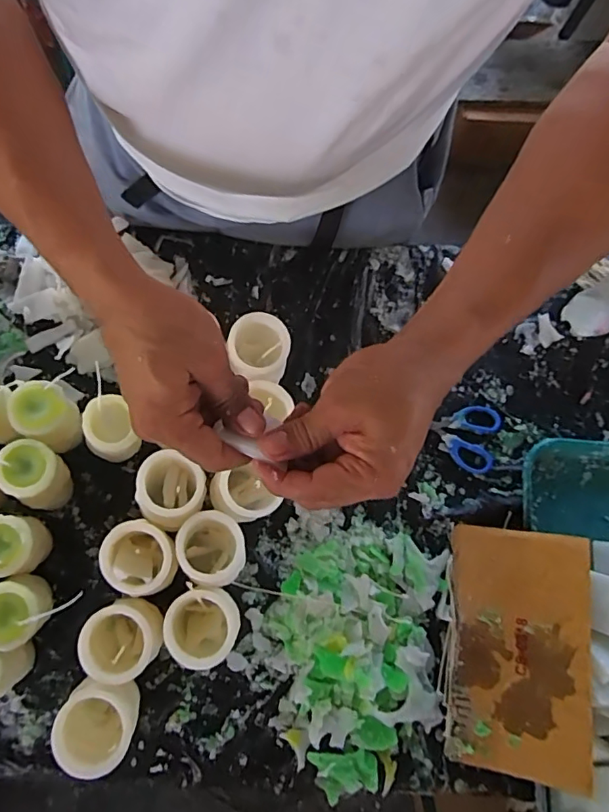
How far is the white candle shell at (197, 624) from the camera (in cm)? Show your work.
Edges: (200, 587), (200, 671)
Real span ≈ 7.6 cm
Span in the image = 671 - 587 = 84 px
Focal length ≈ 510 px
Depth = focal length × real span / span in the image = 510 × 7.6 / 84 = 46.1 cm
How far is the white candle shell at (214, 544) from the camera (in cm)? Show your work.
Edges: (211, 510), (211, 587)
Real span ≈ 7.3 cm
Span in the image = 587 - 510 = 77 px
Depth = focal length × real span / span in the image = 510 × 7.3 / 77 = 48.4 cm
